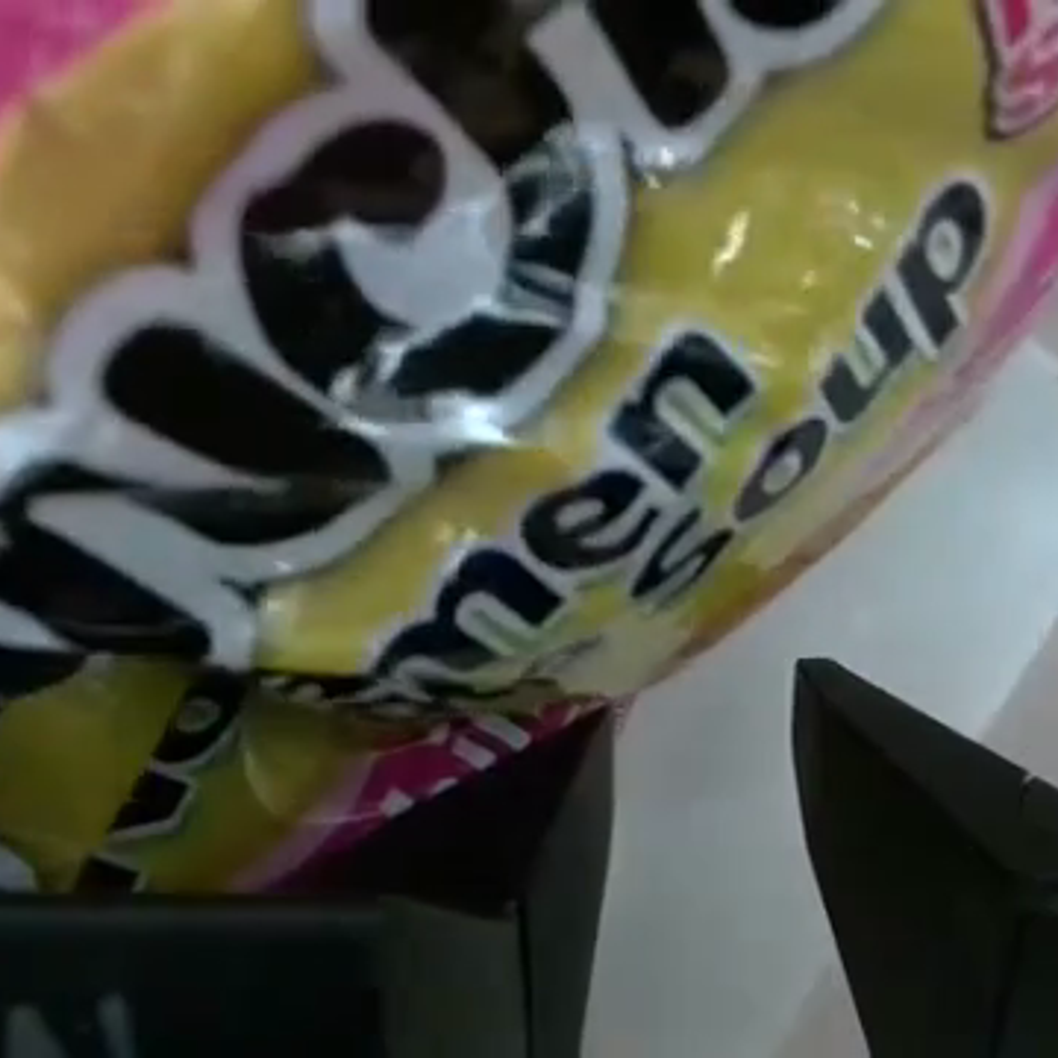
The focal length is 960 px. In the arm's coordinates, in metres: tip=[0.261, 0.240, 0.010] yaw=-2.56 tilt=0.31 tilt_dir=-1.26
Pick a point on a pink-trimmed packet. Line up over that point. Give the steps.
Pink-trimmed packet: pixel (392, 442)
Where the gripper would land: (677, 682)
Error right in the image ≈ -0.027 m
Error up in the image ≈ 0.027 m
Image right, in the arm's axes = (cos(yaw), sin(yaw)) = (cos(-2.56), sin(-2.56)) = (-0.836, -0.549)
Image up, in the arm's axes = (-sin(yaw), cos(yaw)) = (0.549, -0.836)
Move = error right × image right + error up × image up = -0.027 × (-0.836, -0.549) + 0.027 × (0.549, -0.836) = (0.037, -0.008) m
Target = tip + move = (0.261, 0.240) + (0.037, -0.008) = (0.298, 0.232) m
Distance to move = √(0.037² + (-0.008)²) = 0.038 m
Lined up before moving (within 0.02 m)? 0.038 ≥ 0.02, so no
